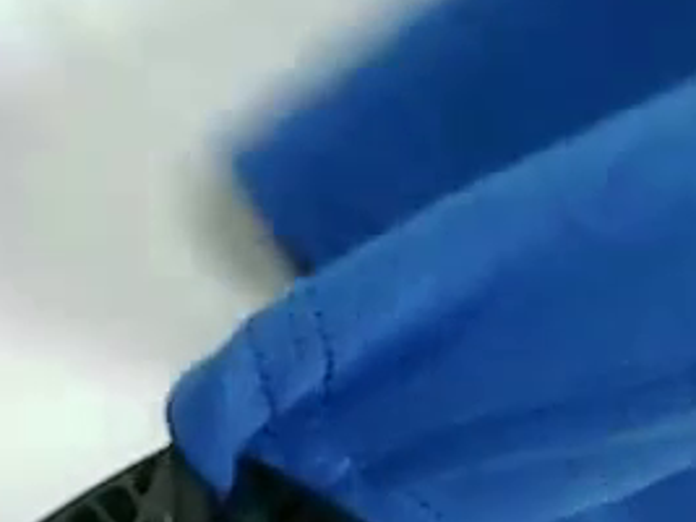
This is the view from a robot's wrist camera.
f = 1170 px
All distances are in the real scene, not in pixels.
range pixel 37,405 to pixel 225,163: 6.1cm.
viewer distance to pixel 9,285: 21.7cm.
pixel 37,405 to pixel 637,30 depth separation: 2.9cm.
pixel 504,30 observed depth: 19.7cm.
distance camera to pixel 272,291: 21.5cm.
